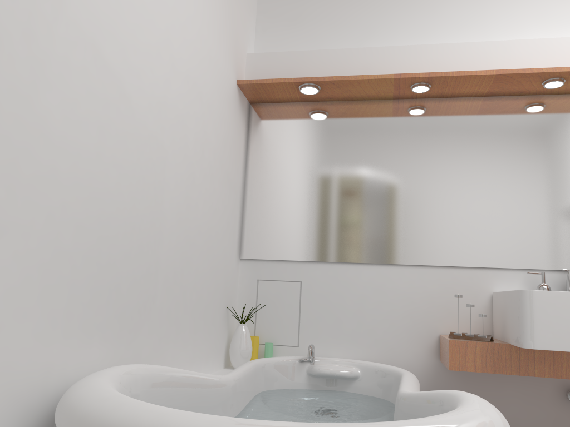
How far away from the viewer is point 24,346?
1.08 m

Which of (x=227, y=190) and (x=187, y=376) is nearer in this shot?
(x=187, y=376)

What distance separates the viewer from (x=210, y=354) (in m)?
2.24

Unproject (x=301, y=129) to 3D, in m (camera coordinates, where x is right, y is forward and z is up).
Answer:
(0.09, 2.73, 0.47)

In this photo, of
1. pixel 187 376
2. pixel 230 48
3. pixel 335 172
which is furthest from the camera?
pixel 335 172

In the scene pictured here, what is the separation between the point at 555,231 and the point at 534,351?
0.68 m

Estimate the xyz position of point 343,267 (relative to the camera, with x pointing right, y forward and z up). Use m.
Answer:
(0.30, 2.55, -0.28)

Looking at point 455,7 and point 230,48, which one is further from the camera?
point 455,7

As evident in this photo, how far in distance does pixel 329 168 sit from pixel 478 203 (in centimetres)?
78

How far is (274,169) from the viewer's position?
2716 mm

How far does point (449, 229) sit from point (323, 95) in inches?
37.9

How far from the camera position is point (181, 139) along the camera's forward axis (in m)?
1.88

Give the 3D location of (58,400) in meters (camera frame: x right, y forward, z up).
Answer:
(-0.55, 1.20, -0.45)

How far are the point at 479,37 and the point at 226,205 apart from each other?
161cm

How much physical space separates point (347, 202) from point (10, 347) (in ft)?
6.03

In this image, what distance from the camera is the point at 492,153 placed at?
2.50m

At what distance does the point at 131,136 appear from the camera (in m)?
1.51

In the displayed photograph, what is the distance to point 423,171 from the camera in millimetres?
2553

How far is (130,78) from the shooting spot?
1.51m

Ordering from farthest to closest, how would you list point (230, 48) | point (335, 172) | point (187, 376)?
1. point (335, 172)
2. point (230, 48)
3. point (187, 376)

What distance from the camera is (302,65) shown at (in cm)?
265

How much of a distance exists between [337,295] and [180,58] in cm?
138
